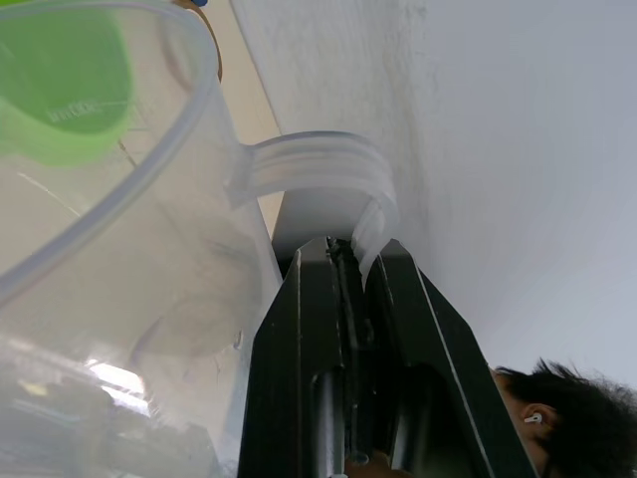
What's the camera depth reading for the surface at (552,298) in meters? Return JSON.
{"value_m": 0.902}
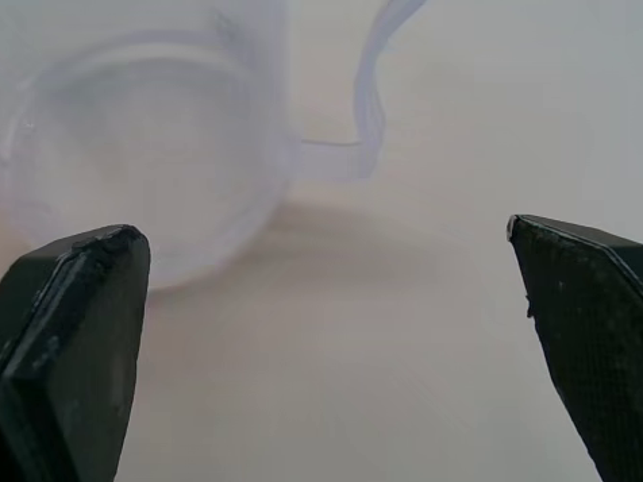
What's the camera depth reading for the surface at (108,254) in meters? Return JSON.
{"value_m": 0.075}
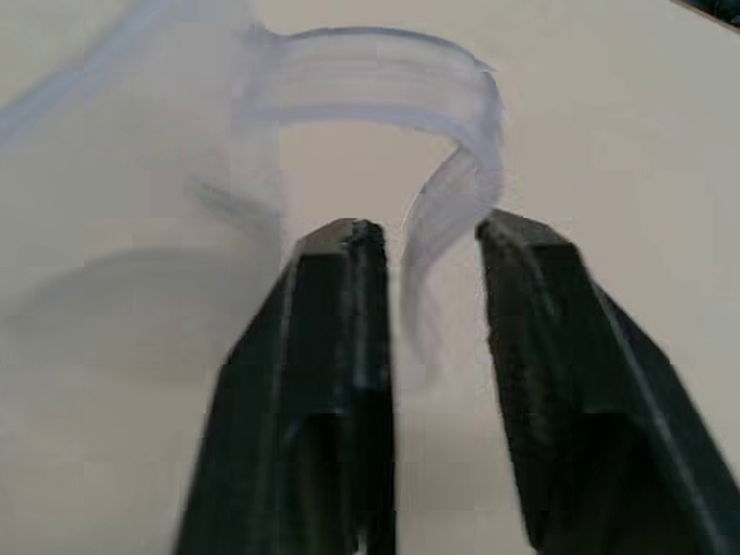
What's the camera depth reading for the surface at (365,250) in meters? Return JSON.
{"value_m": 0.077}
